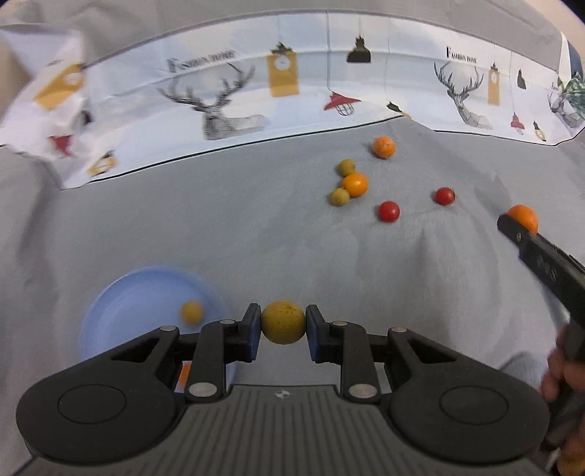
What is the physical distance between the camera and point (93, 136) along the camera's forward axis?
43.4cm

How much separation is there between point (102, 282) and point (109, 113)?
0.355 m

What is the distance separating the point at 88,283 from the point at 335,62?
586mm

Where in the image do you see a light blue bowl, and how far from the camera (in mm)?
[121, 293], 286 mm

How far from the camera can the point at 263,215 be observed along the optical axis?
0.365 metres

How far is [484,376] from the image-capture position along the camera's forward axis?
0.055 metres

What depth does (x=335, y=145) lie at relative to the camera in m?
0.433

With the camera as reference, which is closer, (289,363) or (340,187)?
(289,363)

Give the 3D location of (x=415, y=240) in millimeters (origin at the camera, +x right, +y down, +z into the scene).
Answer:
(180, -7, 347)

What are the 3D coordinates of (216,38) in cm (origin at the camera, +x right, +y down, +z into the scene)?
(-12.4, -37.3, 37.9)

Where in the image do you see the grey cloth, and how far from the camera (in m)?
[219, 227], 0.355 m

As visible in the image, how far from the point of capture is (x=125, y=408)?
46mm

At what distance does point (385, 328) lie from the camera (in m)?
0.287

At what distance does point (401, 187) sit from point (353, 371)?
38.4 cm

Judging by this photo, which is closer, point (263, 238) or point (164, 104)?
point (263, 238)

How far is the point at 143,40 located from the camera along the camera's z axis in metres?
0.336

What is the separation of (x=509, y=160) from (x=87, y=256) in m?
0.857

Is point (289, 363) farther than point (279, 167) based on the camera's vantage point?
No

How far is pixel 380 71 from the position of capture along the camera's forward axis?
18.79 inches

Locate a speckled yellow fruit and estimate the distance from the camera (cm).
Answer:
[283,322], 12.5 cm
